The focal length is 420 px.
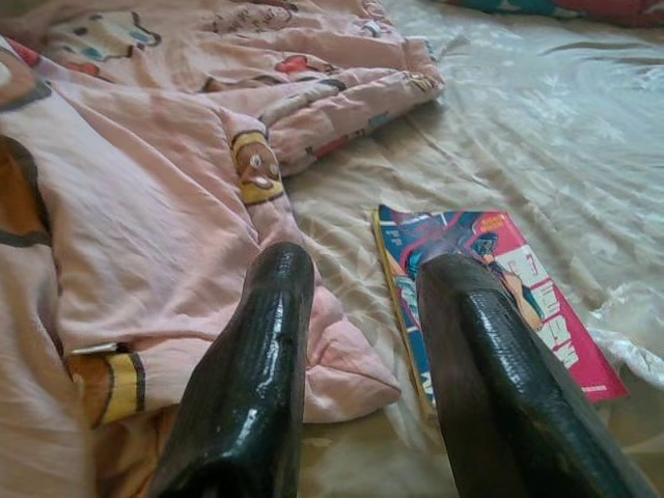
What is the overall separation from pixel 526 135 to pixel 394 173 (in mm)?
225

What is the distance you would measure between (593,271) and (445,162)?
19.3 cm

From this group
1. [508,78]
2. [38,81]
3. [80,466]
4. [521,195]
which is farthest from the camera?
[508,78]

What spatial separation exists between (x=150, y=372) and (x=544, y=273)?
312 millimetres

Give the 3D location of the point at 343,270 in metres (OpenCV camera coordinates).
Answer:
(0.008, 0.017, 0.340)

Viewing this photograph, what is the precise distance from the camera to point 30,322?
0.681ft

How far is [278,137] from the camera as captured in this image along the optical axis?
1.333ft

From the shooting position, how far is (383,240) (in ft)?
1.185

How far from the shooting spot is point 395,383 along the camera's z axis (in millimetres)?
263

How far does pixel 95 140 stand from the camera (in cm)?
29.2

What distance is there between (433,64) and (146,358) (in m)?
0.548

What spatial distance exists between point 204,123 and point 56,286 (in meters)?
0.184

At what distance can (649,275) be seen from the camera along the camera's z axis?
379 mm

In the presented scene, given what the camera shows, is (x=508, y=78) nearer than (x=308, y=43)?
No

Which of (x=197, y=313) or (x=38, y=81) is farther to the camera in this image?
(x=38, y=81)

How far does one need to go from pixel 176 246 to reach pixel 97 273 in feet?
0.188

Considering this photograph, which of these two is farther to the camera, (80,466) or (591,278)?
(591,278)

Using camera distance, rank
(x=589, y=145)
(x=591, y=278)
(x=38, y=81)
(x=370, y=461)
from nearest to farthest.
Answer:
(x=370, y=461) → (x=38, y=81) → (x=591, y=278) → (x=589, y=145)

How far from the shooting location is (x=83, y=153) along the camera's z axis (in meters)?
0.268

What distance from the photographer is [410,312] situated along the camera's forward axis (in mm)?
310

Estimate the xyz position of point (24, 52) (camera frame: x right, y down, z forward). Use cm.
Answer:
(-25.1, -16.0, 33.6)

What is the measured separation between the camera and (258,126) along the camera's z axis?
0.371 m

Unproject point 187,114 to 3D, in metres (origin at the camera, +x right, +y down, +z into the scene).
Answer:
(-0.124, -0.114, 0.350)
